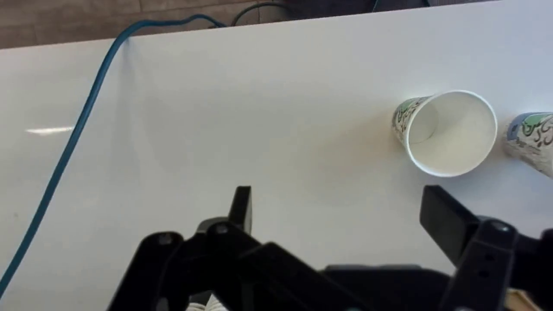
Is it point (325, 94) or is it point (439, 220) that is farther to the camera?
point (325, 94)

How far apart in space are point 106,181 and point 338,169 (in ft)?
1.140

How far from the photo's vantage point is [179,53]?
42.7cm

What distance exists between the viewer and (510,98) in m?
0.406

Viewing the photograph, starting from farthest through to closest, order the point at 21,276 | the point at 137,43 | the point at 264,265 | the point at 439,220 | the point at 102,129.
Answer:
the point at 21,276
the point at 102,129
the point at 137,43
the point at 439,220
the point at 264,265

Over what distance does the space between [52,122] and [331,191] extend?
418 mm

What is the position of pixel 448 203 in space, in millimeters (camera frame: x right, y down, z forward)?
(73, 20, 135)

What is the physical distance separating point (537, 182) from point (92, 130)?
62.9 centimetres

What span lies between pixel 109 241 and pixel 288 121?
0.347 metres

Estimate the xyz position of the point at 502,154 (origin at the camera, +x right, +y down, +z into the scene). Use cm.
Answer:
(30.0, -0.3, 42.4)

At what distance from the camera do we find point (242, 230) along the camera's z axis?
0.117 m

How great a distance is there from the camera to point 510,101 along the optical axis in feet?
1.333

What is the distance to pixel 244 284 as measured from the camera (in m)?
0.096

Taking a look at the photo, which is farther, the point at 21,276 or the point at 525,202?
the point at 21,276

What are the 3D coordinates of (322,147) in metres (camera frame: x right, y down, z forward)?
(0.062, -0.014, 0.441)

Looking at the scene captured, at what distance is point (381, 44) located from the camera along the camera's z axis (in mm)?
402

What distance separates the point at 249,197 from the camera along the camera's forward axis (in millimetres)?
145

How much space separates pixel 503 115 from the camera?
411mm

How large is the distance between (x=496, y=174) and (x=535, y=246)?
0.382 metres

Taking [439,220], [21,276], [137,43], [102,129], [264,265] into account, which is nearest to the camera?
[264,265]

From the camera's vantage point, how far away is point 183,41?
0.423m

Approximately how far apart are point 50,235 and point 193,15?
0.951m

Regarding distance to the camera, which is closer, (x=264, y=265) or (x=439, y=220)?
(x=264, y=265)
